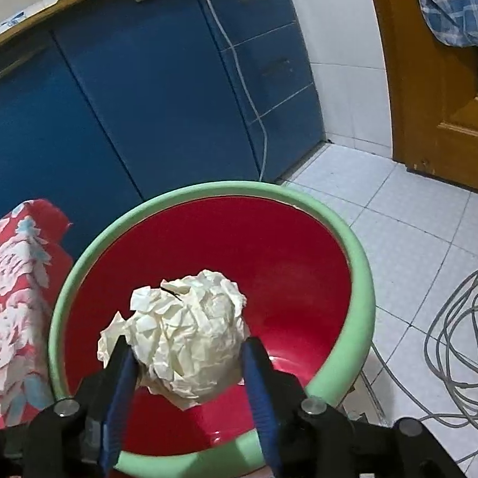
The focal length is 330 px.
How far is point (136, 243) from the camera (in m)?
0.316
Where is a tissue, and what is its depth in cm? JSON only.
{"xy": [185, 330], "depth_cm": 10.3}
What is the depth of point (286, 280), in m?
0.325
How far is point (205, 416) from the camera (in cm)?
38.7
